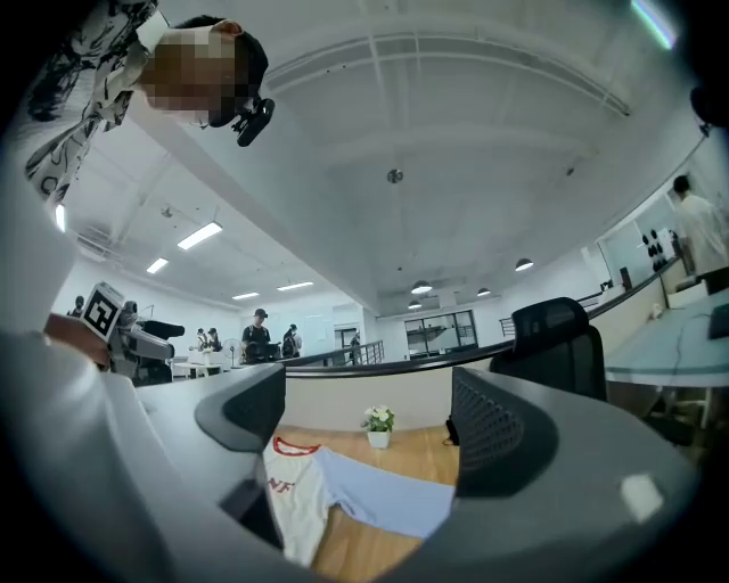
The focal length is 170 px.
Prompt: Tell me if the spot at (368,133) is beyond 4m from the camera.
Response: no

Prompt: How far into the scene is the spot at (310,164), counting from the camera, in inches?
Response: 80.7in

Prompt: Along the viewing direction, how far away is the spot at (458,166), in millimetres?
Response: 2331mm

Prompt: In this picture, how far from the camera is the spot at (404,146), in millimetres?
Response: 2062mm

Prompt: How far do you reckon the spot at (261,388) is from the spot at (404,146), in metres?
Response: 2.937m

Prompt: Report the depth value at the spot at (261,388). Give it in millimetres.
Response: 58mm

